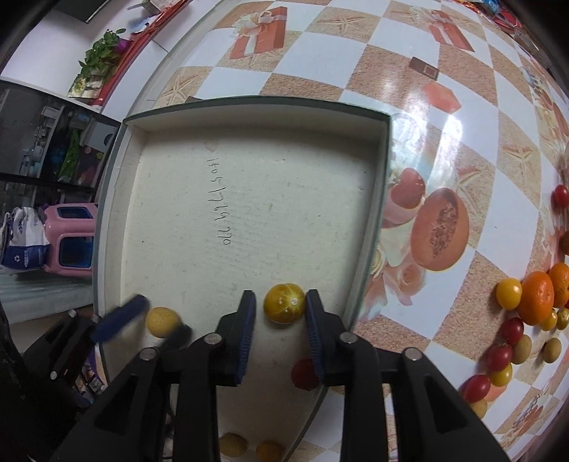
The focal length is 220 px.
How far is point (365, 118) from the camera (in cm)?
9.4
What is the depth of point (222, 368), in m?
0.066
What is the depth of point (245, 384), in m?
0.134
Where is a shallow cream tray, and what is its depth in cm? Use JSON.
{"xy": [256, 117], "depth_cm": 12.3}
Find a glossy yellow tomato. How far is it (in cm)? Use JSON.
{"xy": [283, 303], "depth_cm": 11.6}
